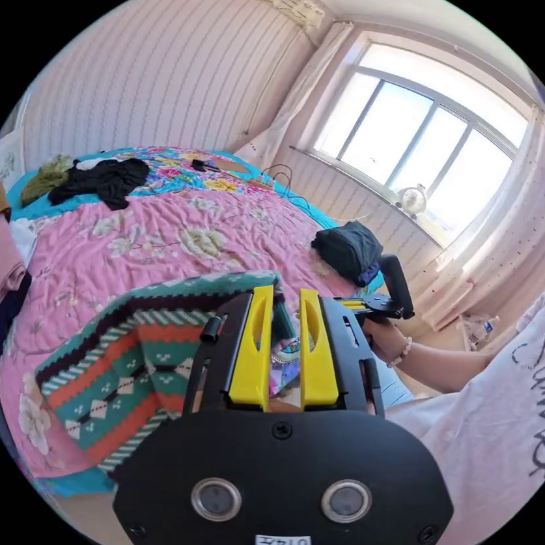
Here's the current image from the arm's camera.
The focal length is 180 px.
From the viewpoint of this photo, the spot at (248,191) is 112 cm away.
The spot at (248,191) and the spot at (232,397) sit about 122 cm from each other.
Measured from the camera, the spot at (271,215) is 92 cm away.
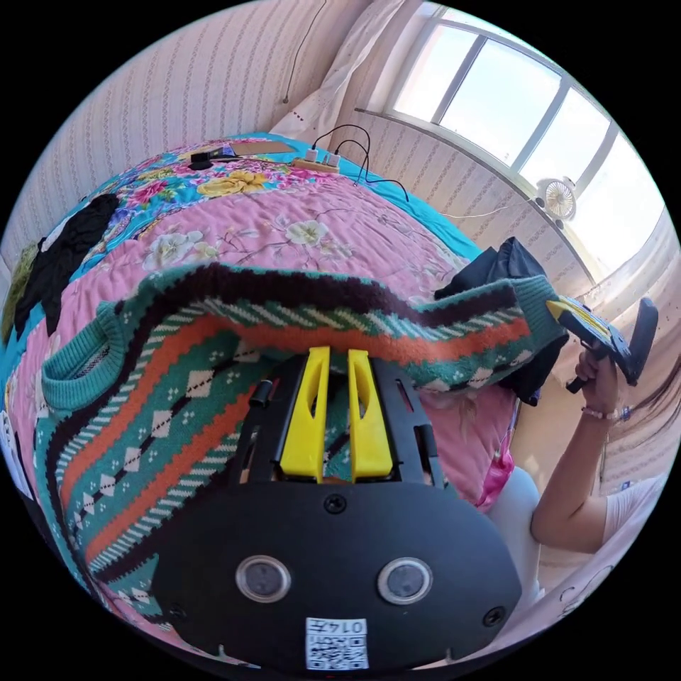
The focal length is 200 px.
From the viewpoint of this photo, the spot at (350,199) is 49 cm away.
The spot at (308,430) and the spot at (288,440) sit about 1 cm from each other.
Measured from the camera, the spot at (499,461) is 27 cm away.
